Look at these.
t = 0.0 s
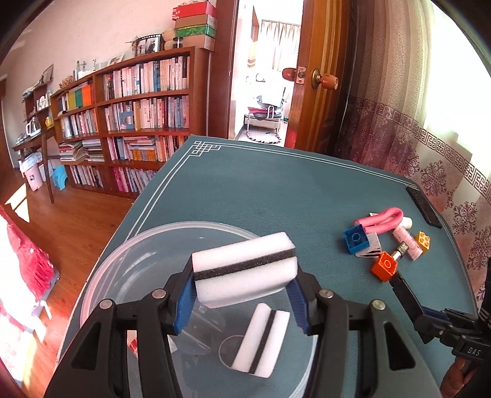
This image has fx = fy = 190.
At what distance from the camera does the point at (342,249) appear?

0.241 metres

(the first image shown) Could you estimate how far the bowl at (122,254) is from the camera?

0.172 metres

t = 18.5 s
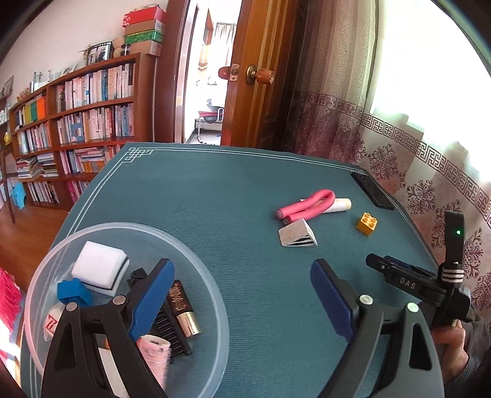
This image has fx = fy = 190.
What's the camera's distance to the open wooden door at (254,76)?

0.481 metres

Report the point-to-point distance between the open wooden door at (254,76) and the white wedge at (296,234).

0.506 metres

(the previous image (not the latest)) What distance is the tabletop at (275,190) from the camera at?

0.335 metres

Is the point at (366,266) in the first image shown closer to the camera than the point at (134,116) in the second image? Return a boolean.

True

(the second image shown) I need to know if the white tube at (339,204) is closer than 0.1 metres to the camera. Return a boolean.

False

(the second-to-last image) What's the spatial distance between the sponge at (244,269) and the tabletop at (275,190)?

0.259 metres

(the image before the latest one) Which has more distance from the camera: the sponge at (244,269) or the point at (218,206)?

The point at (218,206)

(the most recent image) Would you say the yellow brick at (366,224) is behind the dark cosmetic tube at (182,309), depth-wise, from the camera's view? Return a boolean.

True

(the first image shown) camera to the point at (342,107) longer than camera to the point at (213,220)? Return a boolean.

True

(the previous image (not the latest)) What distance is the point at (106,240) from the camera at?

1.045 metres

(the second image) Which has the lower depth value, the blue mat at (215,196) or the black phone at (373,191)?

The blue mat

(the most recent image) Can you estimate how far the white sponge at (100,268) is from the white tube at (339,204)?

0.368 metres

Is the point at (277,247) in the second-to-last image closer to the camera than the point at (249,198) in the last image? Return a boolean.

True

